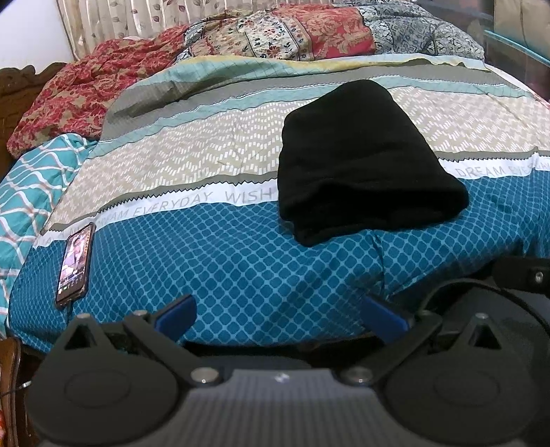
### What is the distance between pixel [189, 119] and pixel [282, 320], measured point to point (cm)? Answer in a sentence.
The distance from pixel [189, 119] to pixel [282, 320] is 54.0 cm.

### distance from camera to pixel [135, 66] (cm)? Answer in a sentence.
From the lens, pixel [135, 66] is about 81.4 cm away.

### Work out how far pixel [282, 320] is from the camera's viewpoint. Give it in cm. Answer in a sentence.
The depth at pixel [282, 320] is 22.8 cm.

